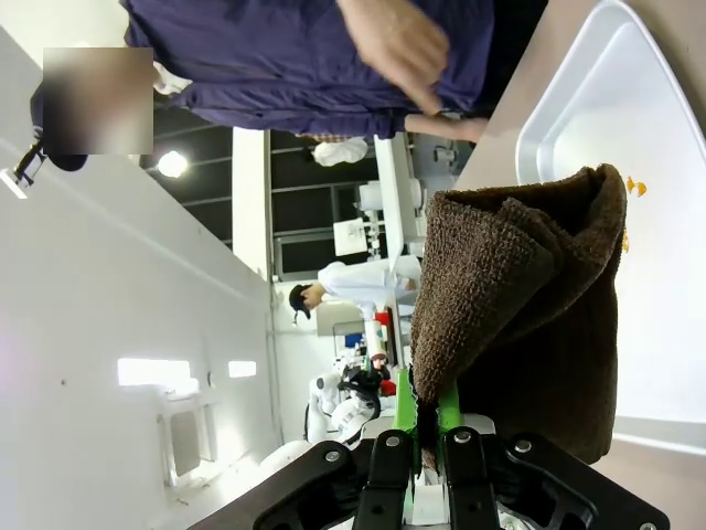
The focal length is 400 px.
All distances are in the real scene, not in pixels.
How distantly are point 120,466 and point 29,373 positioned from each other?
913 millimetres

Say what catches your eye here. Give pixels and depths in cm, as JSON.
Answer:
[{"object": "brown cloth", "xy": [519, 310], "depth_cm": 11.4}]

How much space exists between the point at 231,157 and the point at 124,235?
14.422 ft

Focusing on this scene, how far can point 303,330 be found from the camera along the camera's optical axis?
635.5 centimetres

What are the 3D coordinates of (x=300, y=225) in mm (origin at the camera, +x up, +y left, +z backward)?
(898, 811, -6967)

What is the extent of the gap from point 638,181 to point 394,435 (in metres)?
0.32

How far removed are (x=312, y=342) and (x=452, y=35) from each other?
5971 mm

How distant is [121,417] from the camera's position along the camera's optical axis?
216.3cm

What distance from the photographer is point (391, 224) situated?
2.21 meters

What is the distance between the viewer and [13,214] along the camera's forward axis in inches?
56.48

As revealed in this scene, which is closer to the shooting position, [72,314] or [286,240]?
[72,314]

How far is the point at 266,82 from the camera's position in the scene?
2.082ft

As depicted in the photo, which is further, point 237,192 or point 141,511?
point 237,192

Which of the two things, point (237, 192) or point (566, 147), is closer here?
point (566, 147)

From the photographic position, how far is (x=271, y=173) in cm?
697.6

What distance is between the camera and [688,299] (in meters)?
0.23

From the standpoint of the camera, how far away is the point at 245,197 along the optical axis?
6.54 m

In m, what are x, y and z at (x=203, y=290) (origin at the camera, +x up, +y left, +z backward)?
(-0.138, 1.443, -3.879)
